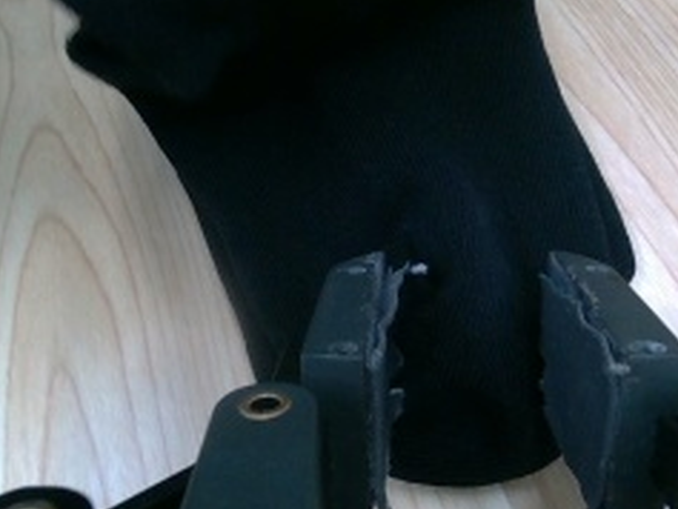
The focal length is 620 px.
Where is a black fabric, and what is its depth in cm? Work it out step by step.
Position in the image: (321, 58)
Edges: (206, 235), (536, 34)
Size in the image = √((536 − 206)² + (235 − 34)²) = 386 px
Physical size ≈ 8.6 cm
Distance from the camera = focal length × physical size ÷ size in the image = 620 × 8.6 ÷ 386 = 13.8 cm
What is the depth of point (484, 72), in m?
0.135
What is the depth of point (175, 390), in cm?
11.9
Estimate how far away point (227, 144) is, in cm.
13.5
